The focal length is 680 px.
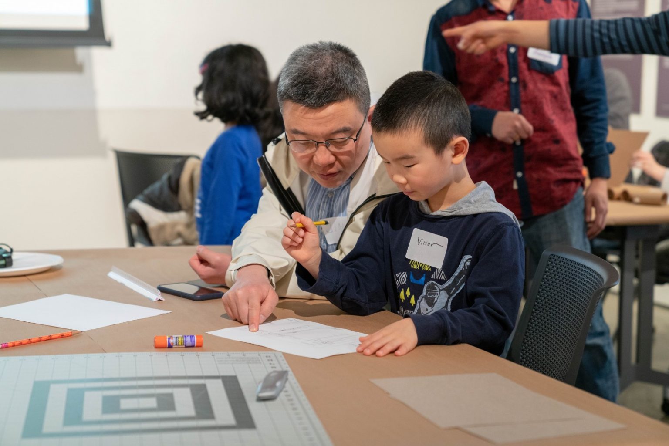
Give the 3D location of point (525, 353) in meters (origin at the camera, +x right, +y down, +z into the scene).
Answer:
(0.39, 0.27, 1.39)

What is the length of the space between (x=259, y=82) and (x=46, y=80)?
1.42 m

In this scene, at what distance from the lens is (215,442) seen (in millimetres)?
790

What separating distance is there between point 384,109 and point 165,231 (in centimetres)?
189

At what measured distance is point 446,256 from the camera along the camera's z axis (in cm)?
132

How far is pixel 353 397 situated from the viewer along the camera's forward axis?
94cm

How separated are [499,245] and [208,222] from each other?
1583mm

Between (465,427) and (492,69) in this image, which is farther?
(492,69)

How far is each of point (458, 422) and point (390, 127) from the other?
623 millimetres

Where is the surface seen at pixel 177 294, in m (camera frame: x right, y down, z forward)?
(-0.35, 0.16, 1.52)

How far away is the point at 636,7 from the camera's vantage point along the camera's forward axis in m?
4.38

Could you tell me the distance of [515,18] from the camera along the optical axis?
2.11m

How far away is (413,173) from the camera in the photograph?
4.17 feet

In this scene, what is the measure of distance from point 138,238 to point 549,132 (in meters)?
1.90

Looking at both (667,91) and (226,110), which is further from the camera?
(667,91)

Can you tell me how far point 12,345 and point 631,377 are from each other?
2.52 m

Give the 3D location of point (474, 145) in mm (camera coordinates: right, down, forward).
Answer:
(448, -250, 2180)

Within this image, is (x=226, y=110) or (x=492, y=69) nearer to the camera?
(x=492, y=69)

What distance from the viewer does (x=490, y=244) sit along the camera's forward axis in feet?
4.13

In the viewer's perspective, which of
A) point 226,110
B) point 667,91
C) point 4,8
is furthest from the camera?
point 667,91

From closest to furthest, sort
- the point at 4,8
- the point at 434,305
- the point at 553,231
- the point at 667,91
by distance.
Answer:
1. the point at 434,305
2. the point at 553,231
3. the point at 4,8
4. the point at 667,91

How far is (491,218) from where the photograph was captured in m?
1.29

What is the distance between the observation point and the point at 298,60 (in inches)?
57.7
